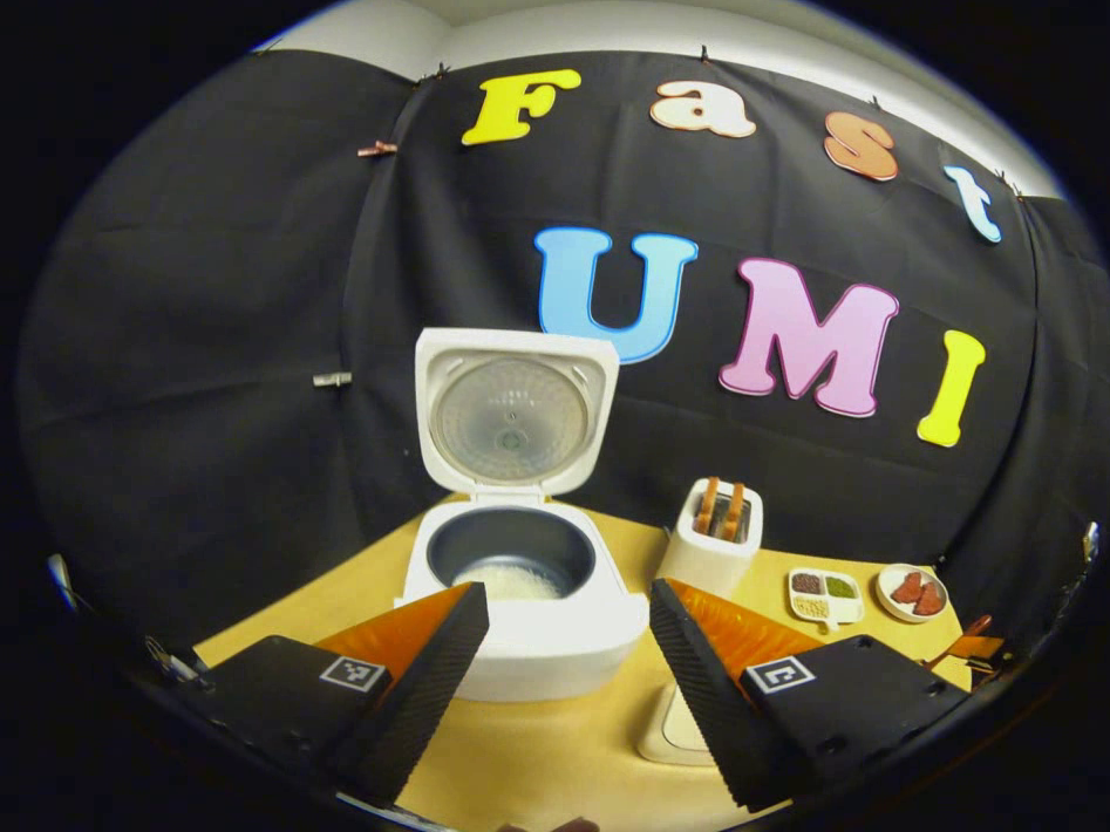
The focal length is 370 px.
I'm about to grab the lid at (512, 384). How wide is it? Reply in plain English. Just about 23.8 cm.
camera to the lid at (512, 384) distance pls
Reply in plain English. That's 44.1 cm.
